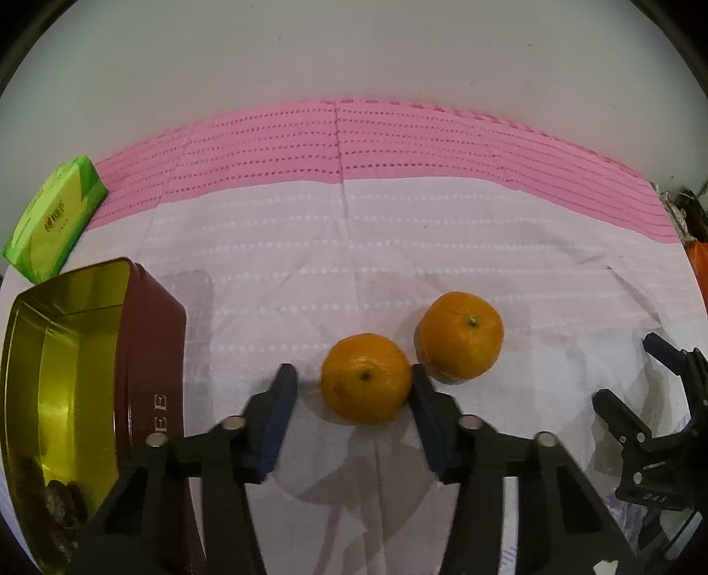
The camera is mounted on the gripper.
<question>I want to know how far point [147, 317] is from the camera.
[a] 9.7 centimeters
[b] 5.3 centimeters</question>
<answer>[a]</answer>
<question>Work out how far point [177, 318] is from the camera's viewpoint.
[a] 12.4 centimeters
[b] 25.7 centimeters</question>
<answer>[a]</answer>
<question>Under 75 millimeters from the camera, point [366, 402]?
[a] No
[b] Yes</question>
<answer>[a]</answer>
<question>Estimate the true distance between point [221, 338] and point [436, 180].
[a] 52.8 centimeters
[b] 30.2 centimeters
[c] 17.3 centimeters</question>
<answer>[c]</answer>
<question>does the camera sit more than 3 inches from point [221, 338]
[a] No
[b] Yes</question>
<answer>[b]</answer>
